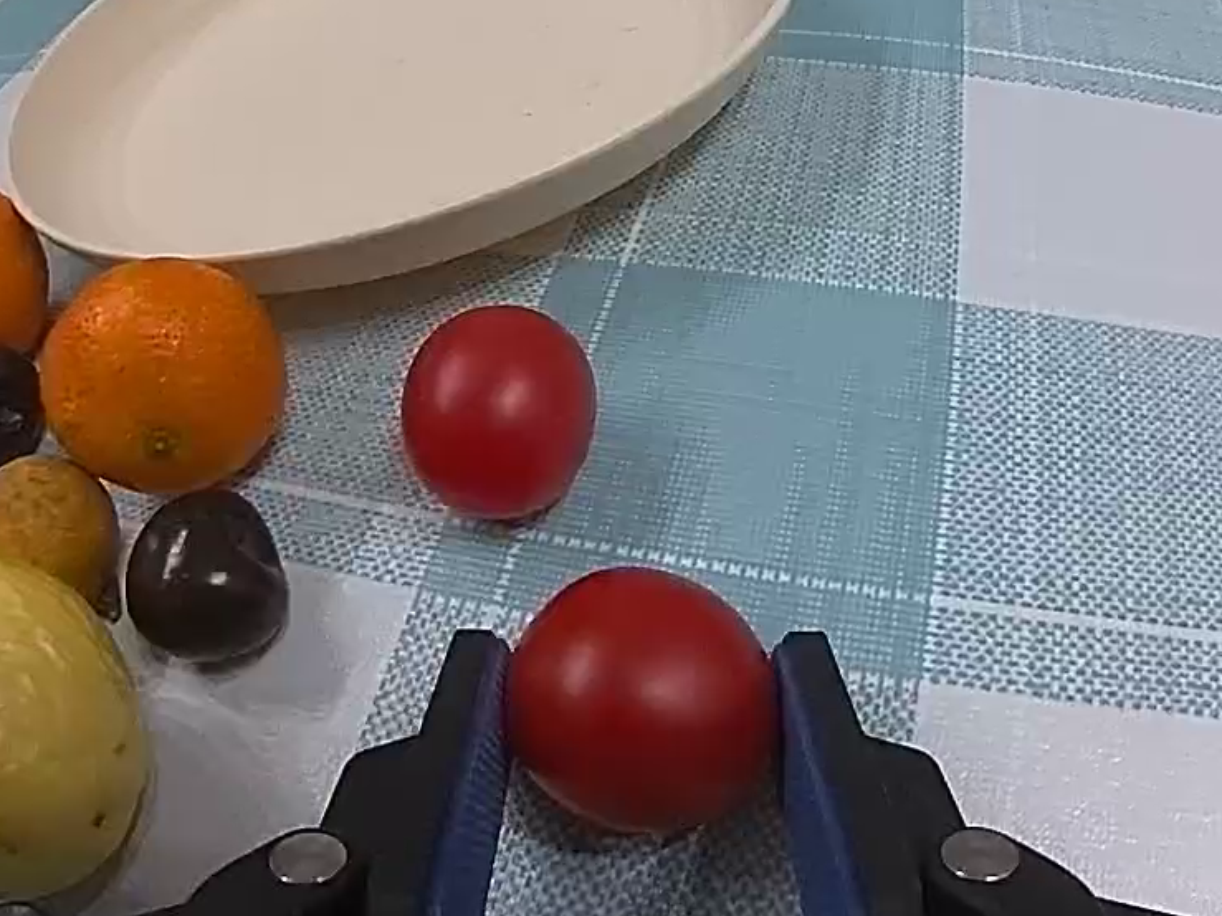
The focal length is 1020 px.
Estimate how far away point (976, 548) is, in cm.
14.3
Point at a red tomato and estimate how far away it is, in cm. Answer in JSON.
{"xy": [640, 703], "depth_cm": 10.5}
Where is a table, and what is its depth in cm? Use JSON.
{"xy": [1169, 204], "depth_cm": 18.5}
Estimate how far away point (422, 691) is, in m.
0.138
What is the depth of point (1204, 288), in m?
0.169
